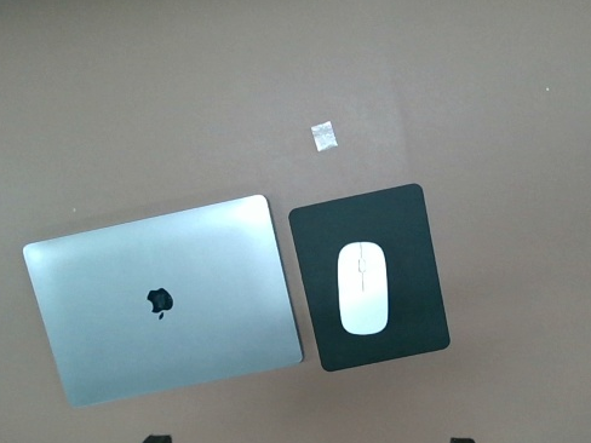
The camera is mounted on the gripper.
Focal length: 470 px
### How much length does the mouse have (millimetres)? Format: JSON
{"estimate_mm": 113}

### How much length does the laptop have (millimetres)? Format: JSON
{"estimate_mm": 306}

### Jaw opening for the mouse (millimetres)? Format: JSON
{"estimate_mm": 58}

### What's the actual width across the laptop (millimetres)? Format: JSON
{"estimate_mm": 211}

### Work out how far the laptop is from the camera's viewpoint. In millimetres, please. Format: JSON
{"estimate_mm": 572}

